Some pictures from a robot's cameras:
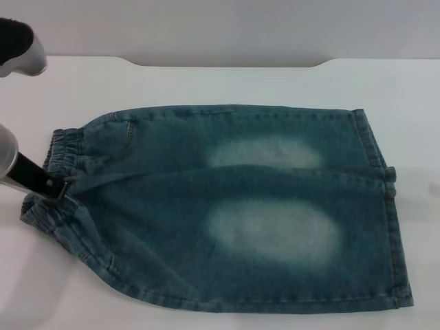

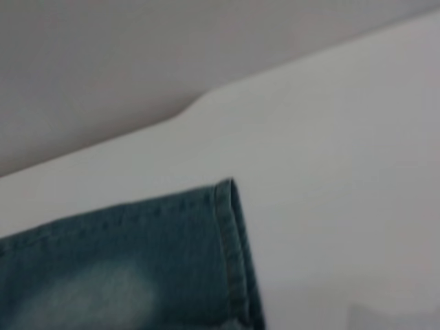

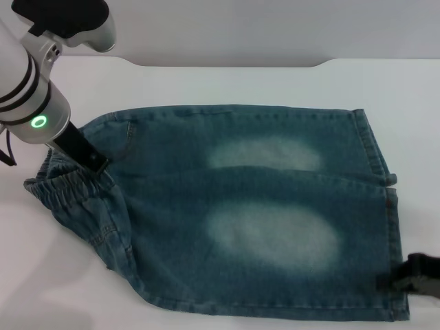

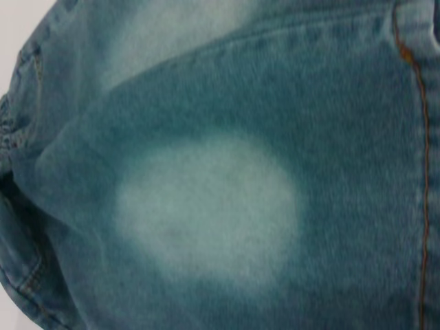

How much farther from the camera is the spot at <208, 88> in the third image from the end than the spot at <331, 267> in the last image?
10.4 inches
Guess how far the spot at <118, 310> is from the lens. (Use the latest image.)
~12.9 inches
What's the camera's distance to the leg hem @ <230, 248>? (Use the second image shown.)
~13.7 inches
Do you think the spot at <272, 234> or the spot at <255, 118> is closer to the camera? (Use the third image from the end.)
the spot at <272, 234>
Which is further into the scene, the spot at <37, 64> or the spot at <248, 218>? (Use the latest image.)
the spot at <37, 64>
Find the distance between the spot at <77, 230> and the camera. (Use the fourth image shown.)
~14.3 inches
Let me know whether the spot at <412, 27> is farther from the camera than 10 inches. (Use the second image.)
yes
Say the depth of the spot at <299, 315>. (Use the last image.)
~8.3 inches
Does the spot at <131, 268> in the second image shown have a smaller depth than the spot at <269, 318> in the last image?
no
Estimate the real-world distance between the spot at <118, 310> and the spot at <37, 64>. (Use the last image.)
~10.5 inches
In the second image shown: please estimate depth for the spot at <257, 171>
~15.0 inches
